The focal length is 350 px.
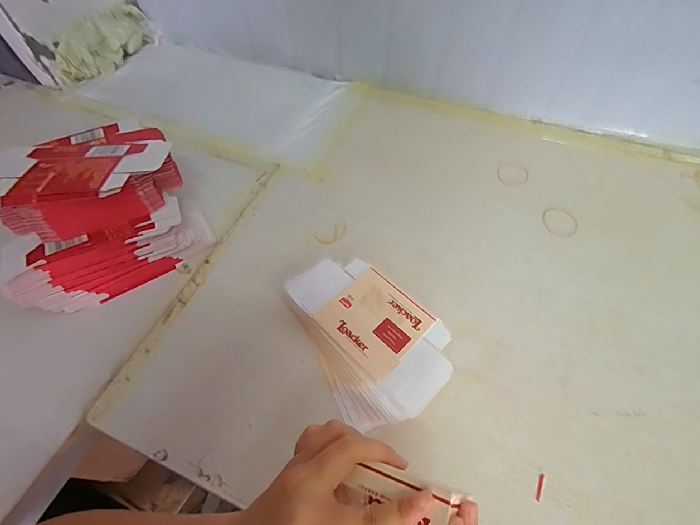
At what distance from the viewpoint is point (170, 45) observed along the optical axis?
759 mm

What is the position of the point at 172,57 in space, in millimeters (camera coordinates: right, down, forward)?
(-382, -442, 751)

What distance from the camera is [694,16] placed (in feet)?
1.526

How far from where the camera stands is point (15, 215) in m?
0.389

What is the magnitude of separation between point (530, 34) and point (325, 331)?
55.5 cm

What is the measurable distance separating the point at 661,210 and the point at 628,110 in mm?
186

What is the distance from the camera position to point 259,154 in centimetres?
58.4

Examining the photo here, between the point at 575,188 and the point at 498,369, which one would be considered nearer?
the point at 498,369

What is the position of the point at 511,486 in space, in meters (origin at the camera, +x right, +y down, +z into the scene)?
(0.153, 0.212, 0.329)

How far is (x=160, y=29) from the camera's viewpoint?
2.470 feet

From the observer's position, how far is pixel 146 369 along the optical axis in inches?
15.56

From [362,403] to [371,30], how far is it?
2.048ft

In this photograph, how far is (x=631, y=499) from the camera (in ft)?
1.063

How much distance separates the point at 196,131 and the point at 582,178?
2.145 feet

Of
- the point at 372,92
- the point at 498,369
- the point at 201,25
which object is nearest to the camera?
the point at 498,369

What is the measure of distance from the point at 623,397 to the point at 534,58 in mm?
510

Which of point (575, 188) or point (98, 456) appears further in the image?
point (575, 188)

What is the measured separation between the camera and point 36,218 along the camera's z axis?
0.390 meters

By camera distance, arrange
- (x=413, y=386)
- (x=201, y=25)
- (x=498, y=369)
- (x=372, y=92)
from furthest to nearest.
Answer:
(x=201, y=25)
(x=372, y=92)
(x=498, y=369)
(x=413, y=386)

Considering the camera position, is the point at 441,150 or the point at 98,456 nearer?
the point at 98,456

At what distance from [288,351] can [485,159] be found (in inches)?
17.13

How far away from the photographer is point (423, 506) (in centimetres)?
19.8

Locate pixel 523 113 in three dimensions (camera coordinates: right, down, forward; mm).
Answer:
(308, -266, 622)
